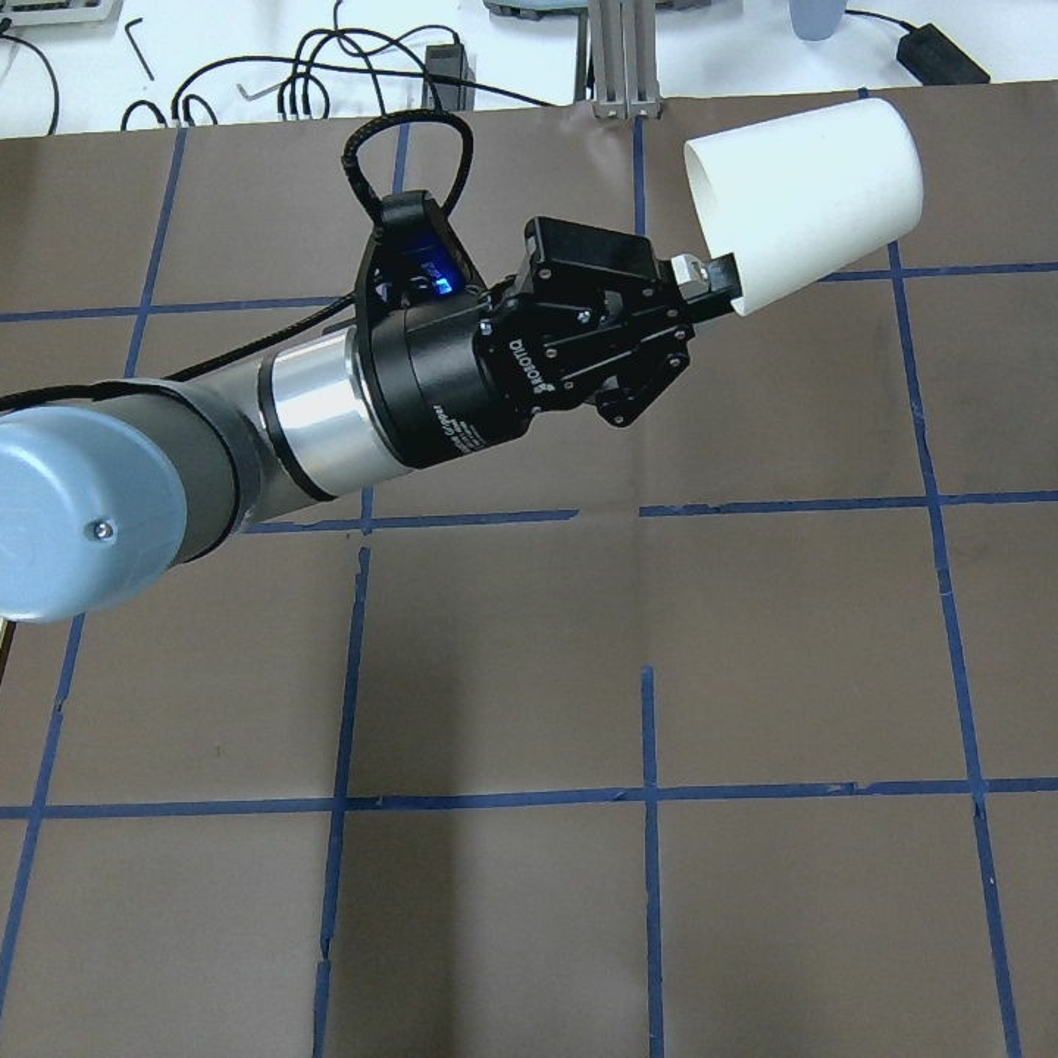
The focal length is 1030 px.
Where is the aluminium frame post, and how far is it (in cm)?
(625, 33), 97.1 cm
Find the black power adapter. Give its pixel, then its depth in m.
(935, 59), 1.152 m
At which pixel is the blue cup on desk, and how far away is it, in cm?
(813, 19), 118.0 cm
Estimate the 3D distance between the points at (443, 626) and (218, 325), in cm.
39.3
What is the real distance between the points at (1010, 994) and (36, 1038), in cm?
69.3
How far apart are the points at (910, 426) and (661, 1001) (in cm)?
51.1
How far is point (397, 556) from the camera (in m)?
0.878
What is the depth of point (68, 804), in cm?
80.5
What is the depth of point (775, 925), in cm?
74.3
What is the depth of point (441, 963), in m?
0.743
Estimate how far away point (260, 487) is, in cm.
47.4
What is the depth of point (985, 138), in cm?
103.5
